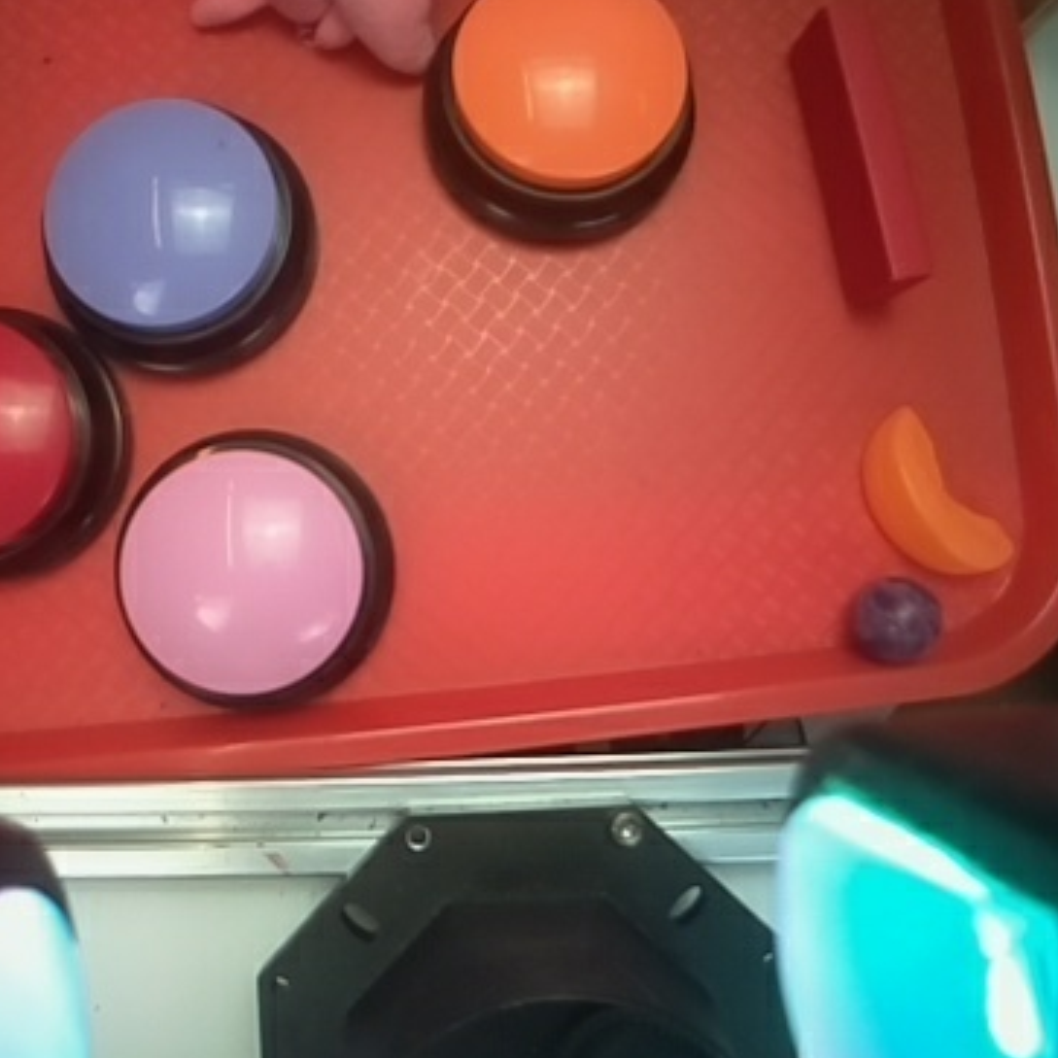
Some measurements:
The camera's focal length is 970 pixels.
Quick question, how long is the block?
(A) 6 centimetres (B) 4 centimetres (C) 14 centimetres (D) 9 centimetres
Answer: D
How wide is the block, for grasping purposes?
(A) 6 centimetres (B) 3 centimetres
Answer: B
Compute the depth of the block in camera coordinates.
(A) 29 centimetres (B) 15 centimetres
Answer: A
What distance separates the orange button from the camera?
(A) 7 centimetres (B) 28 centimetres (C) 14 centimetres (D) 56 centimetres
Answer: B
